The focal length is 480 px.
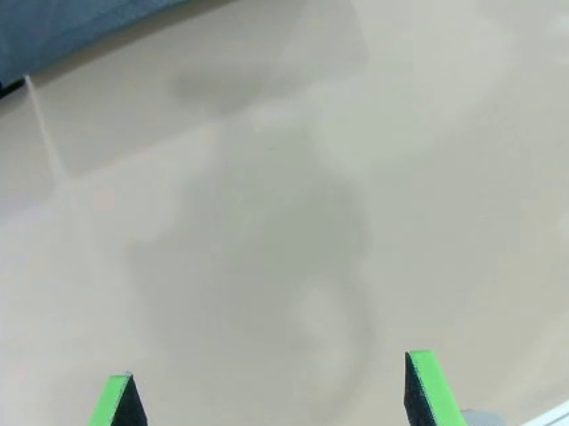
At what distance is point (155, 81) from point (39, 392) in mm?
258

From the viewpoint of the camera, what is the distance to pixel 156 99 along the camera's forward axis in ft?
1.01

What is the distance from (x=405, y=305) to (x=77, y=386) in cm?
26.0

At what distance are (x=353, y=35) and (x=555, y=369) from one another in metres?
0.33

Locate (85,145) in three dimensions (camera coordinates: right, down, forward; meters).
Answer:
(-0.135, -0.047, 0.310)

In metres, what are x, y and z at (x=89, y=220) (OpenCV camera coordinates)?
(-0.135, 0.004, 0.318)

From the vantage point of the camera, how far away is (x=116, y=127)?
1.015 ft

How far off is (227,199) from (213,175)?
18mm

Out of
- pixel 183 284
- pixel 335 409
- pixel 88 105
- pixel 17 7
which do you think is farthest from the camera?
pixel 335 409

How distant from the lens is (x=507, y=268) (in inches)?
13.64

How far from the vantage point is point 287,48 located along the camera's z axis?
1.015ft

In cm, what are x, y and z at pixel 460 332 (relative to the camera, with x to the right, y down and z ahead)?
(13.8, 9.1, 35.2)

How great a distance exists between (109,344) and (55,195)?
117 millimetres

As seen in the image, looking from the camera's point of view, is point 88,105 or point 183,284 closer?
point 88,105

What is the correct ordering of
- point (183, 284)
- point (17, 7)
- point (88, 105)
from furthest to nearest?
point (183, 284) → point (88, 105) → point (17, 7)

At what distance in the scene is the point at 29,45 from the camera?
234 mm

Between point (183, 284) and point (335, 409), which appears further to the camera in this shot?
point (335, 409)

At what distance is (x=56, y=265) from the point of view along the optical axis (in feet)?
1.05

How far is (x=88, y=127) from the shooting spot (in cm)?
30.8

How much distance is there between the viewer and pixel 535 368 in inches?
14.35

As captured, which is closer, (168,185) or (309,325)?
(168,185)

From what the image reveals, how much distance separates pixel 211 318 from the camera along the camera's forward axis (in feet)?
1.10

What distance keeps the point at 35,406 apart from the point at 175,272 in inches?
6.83
